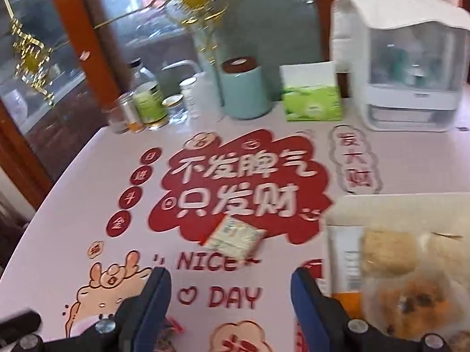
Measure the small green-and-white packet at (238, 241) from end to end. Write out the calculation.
Actual size ≈ 7.1 cm
Endpoints: (214, 230), (256, 249)
Size in the image = √((256 - 214)² + (249 - 230)²) = 46 px
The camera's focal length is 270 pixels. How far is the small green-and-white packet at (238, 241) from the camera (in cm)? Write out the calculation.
Depth = focal length × actual size / size in the image = 270 × 7.1 / 46 = 41.7 cm
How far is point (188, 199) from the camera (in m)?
0.493
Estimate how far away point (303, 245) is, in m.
0.381
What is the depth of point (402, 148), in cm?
47.0
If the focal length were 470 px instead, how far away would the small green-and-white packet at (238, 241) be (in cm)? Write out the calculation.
Depth = focal length × actual size / size in the image = 470 × 7.1 / 46 = 72.5 cm
